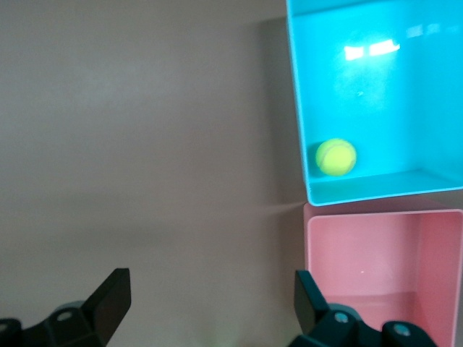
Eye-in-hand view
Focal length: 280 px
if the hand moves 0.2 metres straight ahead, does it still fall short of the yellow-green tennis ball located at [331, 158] yes
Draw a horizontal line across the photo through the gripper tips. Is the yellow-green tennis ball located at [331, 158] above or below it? above
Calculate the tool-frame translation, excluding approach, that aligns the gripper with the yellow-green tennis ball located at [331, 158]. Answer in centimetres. 18.2 centimetres right, 5.0 centimetres up
